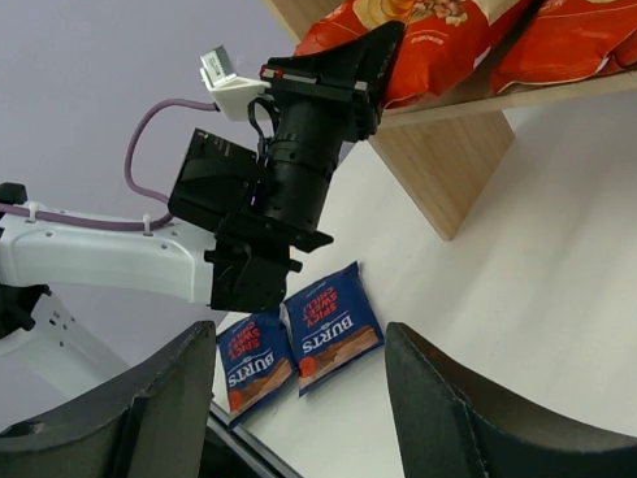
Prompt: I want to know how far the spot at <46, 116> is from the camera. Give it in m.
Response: Somewhere near 0.767m.

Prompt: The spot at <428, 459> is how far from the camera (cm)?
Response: About 9.7cm from the camera.

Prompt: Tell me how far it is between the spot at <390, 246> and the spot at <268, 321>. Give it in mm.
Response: Just about 218mm.

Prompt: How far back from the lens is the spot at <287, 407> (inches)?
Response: The camera is 26.1in from the spot at <287, 407>.

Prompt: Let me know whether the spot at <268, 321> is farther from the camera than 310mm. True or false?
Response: true

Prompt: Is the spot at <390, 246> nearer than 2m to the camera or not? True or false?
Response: true

